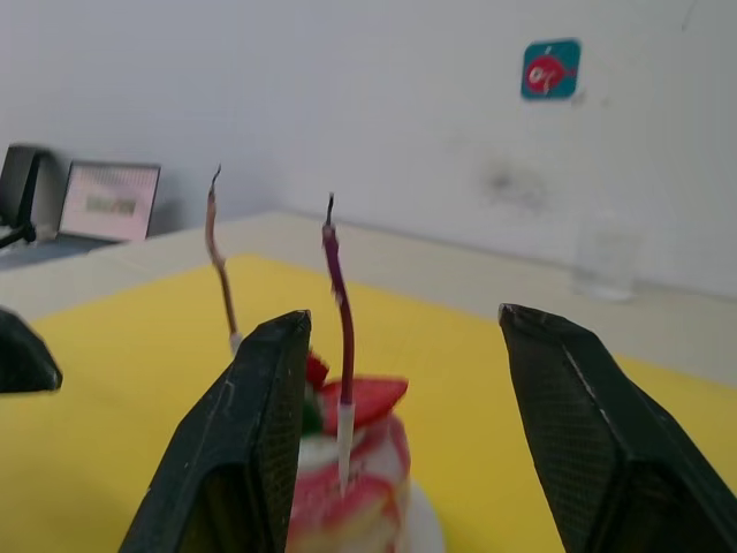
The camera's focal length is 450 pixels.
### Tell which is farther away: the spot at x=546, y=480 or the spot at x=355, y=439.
Given the spot at x=546, y=480 and the spot at x=355, y=439, the farther one from the lens is the spot at x=355, y=439.

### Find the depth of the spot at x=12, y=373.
The camera depth at the spot at x=12, y=373 is 145 millimetres.

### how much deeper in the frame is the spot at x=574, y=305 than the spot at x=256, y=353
With the spot at x=256, y=353 set to zero depth, the spot at x=574, y=305 sits at 434 millimetres.

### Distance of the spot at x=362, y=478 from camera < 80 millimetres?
No.

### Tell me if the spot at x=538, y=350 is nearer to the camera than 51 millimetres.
No.

